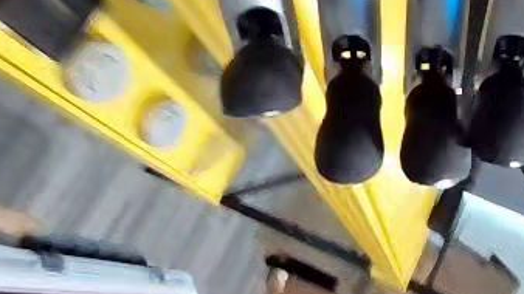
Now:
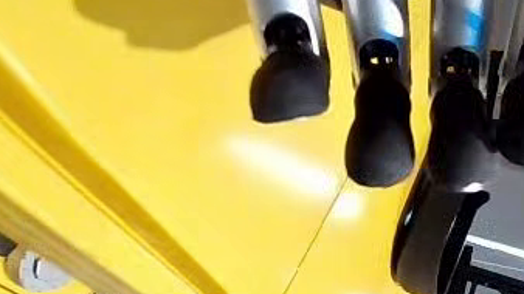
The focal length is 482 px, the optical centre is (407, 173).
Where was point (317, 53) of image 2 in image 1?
on the gripper
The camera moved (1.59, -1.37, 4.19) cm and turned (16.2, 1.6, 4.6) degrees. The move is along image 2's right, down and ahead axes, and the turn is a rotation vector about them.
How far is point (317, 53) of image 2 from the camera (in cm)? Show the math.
Same point in image 1: it moves with the camera, so can't triangulate
Depth ≈ 10.9 cm
